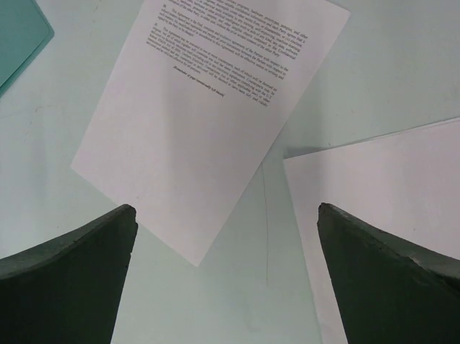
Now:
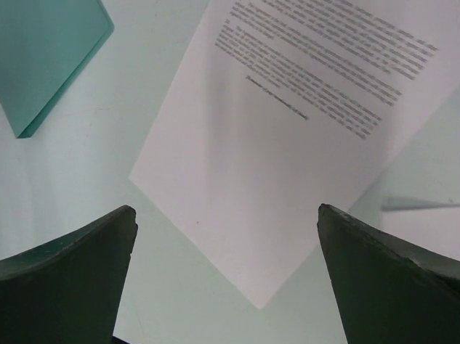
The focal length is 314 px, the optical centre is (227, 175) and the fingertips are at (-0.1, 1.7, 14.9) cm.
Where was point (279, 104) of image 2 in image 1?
[200, 86]
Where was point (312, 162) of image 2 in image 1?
[230, 129]
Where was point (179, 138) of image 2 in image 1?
[118, 124]
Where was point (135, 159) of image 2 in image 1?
[77, 149]
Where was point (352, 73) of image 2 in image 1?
[253, 58]
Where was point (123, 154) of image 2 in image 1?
[64, 146]
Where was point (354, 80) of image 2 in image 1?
[255, 62]
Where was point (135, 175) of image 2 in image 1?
[76, 164]
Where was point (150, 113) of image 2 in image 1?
[91, 105]
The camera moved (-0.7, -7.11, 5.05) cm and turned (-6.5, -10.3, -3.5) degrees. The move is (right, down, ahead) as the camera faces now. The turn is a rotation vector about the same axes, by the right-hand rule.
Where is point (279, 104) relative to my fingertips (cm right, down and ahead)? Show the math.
Match in image 1: (200, 86)
Lens distortion: small
Corrected for the turn = (200, 86) rotated by (6.5, 10.3, 3.5) degrees = (264, 46)
Parallax in y = 46 − 104 = -58 px
Pixels from centre = 46 − 175 = -129 px
Depth = (focal length × move down − pixels from centre × move ahead) ÷ parallax = (314 × (-7.11) − (-129) × 5.05) ÷ (-58) = (-2232.54 − (-651.45)) ÷ (-58) = -1581.09 ÷ (-58) = 27.3 cm
Right of the camera = (x − centre x) × depth ÷ focal length = (279 − 227) × 27.3 ÷ 314 = 4.5 cm
Down from the camera = (y − centre y) × depth ÷ focal length = (104 − 175) × 27.3 ÷ 314 = -6.2 cm
Offset = (right, down, depth) − fingertips = (4.5, -6.2, 27.3) − (-0.1, 1.7, 14.9) = (4.6, -7.9, 12.4) cm
Would the fingertips close on that exact spot? no
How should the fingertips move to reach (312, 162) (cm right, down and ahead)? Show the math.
Match in image 1: (230, 129)
Lens distortion: small
Corrected for the turn = (230, 129) rotated by (6.5, 10.3, 3.5) degrees = (292, 93)
Parallax in y = 93 − 162 = -69 px
Pixels from centre = 93 − 175 = -82 px
Depth = (focal length × move down − pixels from centre × move ahead) ÷ parallax = (314 × (-7.11) − (-82) × 5.05) ÷ (-69) = (-2232.54 − (-414.1)) ÷ (-69) = -1818.44 ÷ (-69) = 26.4 cm
Right of the camera = (x − centre x) × depth ÷ focal length = (312 − 227) × 26.4 ÷ 314 = 7.1 cm
Down from the camera = (y − centre y) × depth ÷ focal length = (162 − 175) × 26.4 ÷ 314 = -1.1 cm
Offset = (right, down, depth) − fingertips = (7.1, -1.1, 26.4) − (-0.1, 1.7, 14.9) = (7.2, -2.8, 11.5) cm
Would the fingertips close on that exact spot? no
